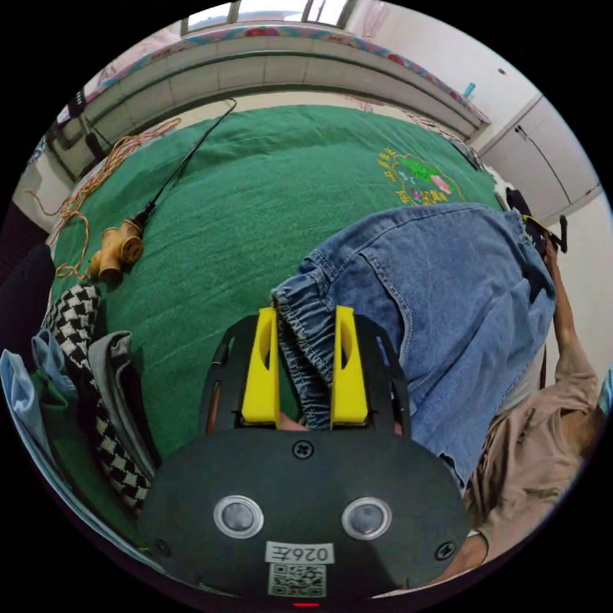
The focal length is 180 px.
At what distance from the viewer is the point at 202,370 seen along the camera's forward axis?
0.174 meters

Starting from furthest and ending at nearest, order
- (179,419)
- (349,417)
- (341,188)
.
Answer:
1. (341,188)
2. (179,419)
3. (349,417)

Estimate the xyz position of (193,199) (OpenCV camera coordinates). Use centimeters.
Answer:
(-17.4, -17.0, 20.7)

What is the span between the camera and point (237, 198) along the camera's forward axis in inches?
8.45

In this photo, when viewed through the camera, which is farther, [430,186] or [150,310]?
[430,186]

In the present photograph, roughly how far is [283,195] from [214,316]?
18.9 centimetres

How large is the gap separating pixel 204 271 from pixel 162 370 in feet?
0.425

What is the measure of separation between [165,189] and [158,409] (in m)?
0.334

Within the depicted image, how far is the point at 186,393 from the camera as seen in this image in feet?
0.548

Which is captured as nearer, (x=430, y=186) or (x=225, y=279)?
(x=225, y=279)

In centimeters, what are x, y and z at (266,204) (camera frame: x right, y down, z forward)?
(-5.8, -14.9, 21.8)

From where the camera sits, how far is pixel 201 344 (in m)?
0.179

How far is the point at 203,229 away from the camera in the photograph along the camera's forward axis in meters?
0.200

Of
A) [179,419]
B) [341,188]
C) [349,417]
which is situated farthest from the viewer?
[341,188]

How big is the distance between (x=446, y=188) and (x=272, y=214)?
461mm

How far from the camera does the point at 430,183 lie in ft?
0.992

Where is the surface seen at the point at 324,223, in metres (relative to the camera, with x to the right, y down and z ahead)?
(0.021, -0.118, 0.223)

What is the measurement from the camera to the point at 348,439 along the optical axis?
0.049 metres

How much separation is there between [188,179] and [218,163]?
5.9cm

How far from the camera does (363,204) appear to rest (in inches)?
9.49

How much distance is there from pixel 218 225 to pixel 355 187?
0.720 feet

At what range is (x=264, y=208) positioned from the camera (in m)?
0.216

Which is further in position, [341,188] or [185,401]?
[341,188]
